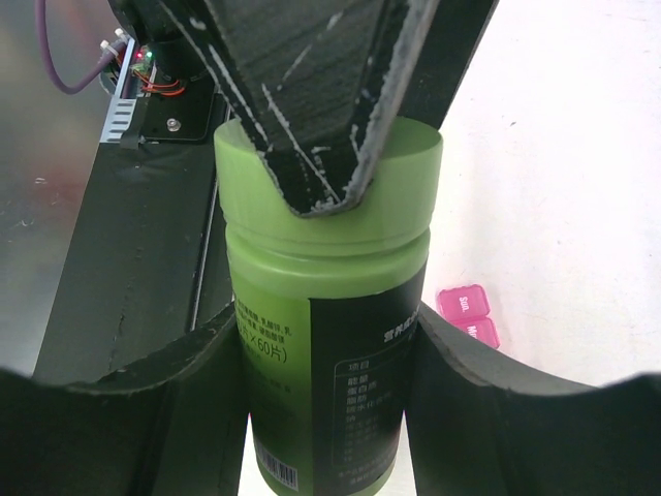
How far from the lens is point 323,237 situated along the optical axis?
0.253ft

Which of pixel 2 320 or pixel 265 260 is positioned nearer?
pixel 265 260

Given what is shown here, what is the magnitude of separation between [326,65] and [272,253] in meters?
0.04

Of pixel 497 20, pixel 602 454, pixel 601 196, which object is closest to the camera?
pixel 602 454

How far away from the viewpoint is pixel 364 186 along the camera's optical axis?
67mm

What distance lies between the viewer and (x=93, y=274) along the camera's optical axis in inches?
14.83

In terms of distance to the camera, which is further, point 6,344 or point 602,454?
point 6,344

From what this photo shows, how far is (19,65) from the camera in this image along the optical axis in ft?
1.51

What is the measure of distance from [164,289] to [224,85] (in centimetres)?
34.5

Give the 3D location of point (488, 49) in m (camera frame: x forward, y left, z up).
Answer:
(0.451, -0.177, 0.231)

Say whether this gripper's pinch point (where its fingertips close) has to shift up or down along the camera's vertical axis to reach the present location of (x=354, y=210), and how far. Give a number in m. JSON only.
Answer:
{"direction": "up", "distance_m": 0.026}

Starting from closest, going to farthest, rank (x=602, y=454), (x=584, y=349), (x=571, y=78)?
(x=602, y=454) → (x=584, y=349) → (x=571, y=78)

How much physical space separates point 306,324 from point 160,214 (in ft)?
1.15

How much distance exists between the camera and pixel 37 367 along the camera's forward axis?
352 mm

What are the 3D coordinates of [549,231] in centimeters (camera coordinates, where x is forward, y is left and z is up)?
(38.2, -20.8, 2.0)

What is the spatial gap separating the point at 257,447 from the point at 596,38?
55.0 cm

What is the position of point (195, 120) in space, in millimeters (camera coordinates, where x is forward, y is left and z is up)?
(424, 144, 140)

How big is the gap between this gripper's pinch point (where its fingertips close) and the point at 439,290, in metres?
0.24

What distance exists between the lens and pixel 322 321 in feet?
0.28

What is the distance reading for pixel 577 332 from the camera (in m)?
0.35

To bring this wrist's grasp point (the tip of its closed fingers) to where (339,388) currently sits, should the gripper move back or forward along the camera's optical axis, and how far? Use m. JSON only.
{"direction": "back", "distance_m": 0.052}

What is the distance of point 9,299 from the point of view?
0.37m

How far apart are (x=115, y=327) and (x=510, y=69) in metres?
0.48

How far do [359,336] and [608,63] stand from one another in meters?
0.51

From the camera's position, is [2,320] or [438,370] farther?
[2,320]

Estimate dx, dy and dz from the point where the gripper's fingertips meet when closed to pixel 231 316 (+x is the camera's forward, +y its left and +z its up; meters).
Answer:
(-0.035, 0.027, 0.000)

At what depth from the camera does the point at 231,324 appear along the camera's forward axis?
0.11 m
